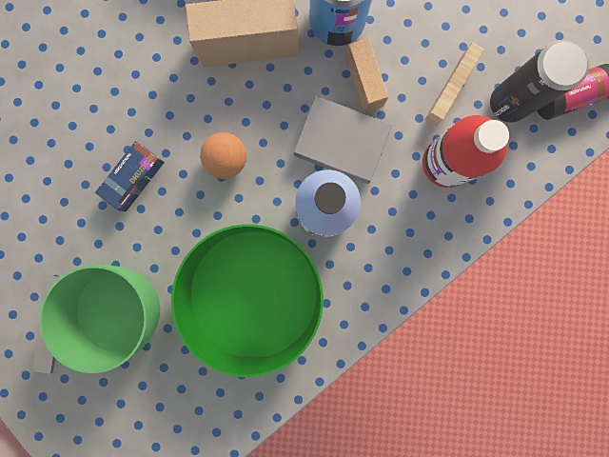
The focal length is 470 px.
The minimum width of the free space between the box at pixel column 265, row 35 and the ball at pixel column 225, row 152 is 97 mm.
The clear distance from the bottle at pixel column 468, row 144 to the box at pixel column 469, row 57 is 17 mm.
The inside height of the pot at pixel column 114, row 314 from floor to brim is 71 mm.
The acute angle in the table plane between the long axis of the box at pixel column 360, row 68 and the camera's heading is 18 deg.
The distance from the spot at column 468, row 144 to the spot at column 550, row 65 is 116 mm.
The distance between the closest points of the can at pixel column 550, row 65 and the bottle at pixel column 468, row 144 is 53 mm.
